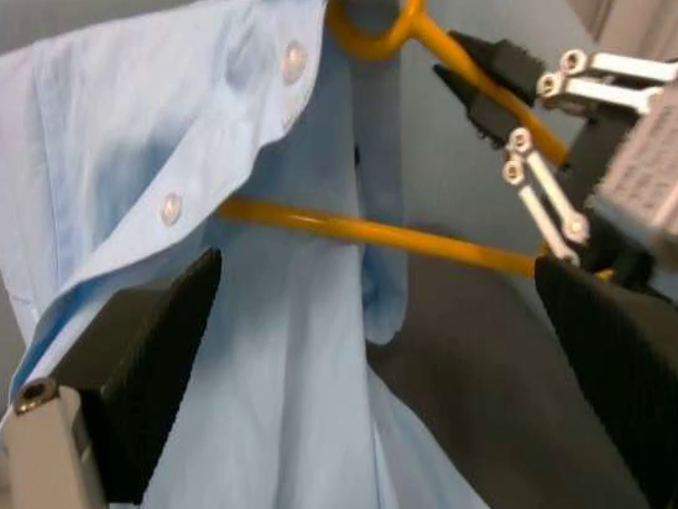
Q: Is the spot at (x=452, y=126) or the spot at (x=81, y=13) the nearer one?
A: spot at (x=81, y=13)
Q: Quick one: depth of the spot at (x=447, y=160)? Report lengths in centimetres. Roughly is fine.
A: 66
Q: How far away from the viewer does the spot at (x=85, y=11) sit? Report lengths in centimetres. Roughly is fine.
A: 41
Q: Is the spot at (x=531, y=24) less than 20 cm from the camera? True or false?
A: False
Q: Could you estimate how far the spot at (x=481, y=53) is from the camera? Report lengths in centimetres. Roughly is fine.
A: 22
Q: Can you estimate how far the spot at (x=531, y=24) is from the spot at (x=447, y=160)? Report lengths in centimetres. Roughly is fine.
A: 20
